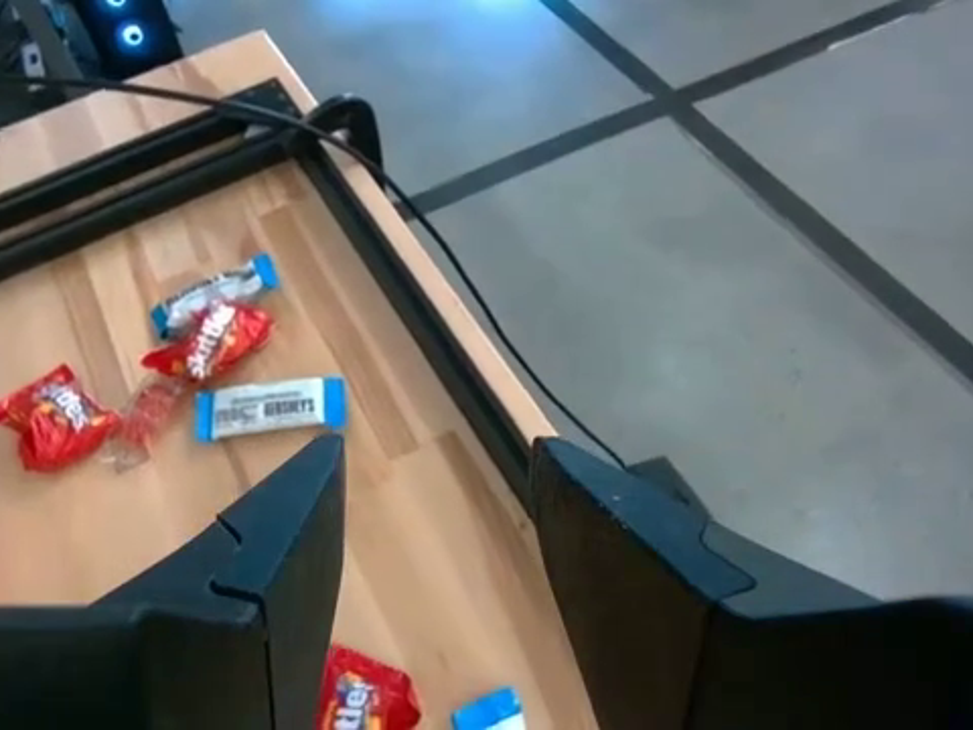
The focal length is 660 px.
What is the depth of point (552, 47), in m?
1.961
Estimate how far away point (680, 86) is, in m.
1.814
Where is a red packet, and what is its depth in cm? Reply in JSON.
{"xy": [61, 422], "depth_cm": 40.7}
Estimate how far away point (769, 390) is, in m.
1.311
